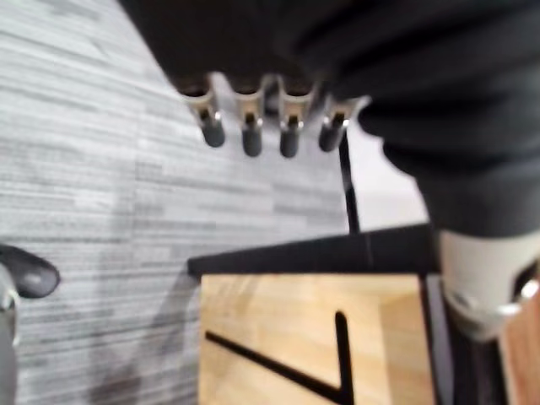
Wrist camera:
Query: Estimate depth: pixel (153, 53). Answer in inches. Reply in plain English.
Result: The estimated depth of pixel (153, 53) from the camera is 3in.
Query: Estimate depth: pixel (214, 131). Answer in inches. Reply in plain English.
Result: The estimated depth of pixel (214, 131) from the camera is 6in.
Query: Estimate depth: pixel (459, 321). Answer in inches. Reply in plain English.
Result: The estimated depth of pixel (459, 321) from the camera is 6in.
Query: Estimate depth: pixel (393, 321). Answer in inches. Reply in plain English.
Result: The estimated depth of pixel (393, 321) from the camera is 7in.
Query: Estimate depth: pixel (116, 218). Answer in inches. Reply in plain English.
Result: The estimated depth of pixel (116, 218) from the camera is 22in.
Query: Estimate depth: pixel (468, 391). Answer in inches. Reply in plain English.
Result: The estimated depth of pixel (468, 391) from the camera is 6in.
